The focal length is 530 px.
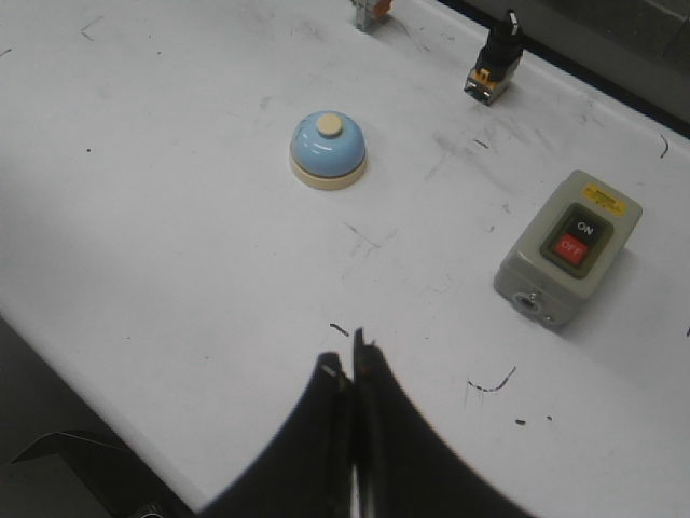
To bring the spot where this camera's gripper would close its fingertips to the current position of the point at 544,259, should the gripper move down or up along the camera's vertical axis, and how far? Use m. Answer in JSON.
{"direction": "up", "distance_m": 0.024}

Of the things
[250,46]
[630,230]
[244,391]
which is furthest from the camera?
[250,46]

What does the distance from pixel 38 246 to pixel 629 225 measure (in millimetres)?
408

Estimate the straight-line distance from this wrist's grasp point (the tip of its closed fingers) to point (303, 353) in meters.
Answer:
0.24

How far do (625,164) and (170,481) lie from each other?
1.391 ft

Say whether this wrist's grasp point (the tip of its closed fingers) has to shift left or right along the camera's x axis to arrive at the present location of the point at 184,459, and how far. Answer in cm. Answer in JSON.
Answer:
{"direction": "left", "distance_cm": 9.5}

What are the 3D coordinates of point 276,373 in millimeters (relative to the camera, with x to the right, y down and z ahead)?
(-42, 83, 345)

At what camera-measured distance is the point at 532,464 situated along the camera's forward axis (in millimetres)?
329

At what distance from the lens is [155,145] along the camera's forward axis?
1.410 ft

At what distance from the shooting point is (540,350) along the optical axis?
0.37 meters

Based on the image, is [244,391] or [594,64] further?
[594,64]

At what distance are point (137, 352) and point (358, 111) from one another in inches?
10.47

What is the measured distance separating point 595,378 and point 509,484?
9.6 centimetres

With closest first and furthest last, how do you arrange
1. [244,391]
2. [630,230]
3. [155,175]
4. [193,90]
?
[244,391] → [630,230] → [155,175] → [193,90]

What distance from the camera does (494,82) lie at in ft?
1.51

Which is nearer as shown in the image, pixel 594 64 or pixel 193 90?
pixel 193 90

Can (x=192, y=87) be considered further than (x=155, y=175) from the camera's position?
Yes

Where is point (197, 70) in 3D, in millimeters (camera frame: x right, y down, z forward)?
(-128, -156, 475)

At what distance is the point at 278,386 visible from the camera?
1.119ft

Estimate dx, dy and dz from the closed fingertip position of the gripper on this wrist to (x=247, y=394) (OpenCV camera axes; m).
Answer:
(-0.063, 0.062, 0.220)

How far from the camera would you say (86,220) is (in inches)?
15.38

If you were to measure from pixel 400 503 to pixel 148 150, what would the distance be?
1.353ft

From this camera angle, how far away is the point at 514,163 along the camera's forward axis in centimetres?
44.9

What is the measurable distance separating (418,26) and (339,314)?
317mm

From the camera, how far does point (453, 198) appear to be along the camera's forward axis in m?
0.43

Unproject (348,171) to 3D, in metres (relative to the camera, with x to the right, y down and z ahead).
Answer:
(0.005, -0.058, 0.410)

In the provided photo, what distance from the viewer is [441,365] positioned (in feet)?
1.17
